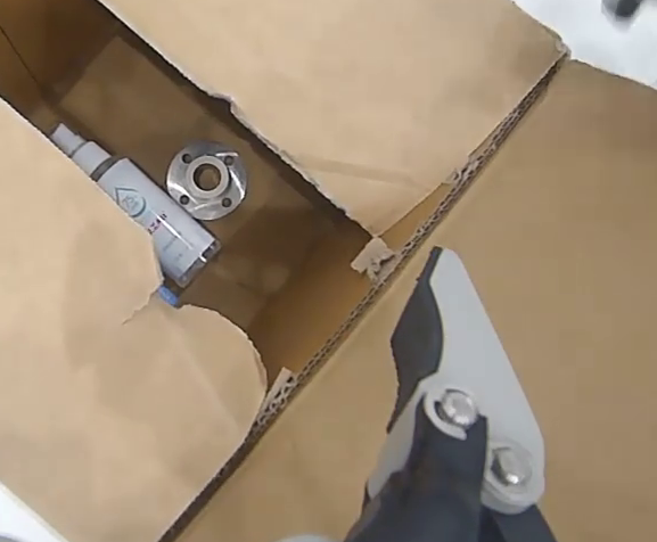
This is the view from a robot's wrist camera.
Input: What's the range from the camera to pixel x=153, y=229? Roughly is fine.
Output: Around 32 centimetres
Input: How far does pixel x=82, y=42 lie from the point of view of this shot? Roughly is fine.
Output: Around 33 centimetres
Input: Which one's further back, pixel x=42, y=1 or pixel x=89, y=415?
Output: Pixel x=42, y=1
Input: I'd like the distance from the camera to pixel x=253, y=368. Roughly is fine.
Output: Around 22 centimetres
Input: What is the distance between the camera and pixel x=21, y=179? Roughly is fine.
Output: Around 20 centimetres
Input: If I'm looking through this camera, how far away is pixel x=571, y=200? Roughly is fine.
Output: Around 25 centimetres
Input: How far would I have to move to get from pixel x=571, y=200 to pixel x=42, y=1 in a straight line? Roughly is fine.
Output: Around 27 centimetres
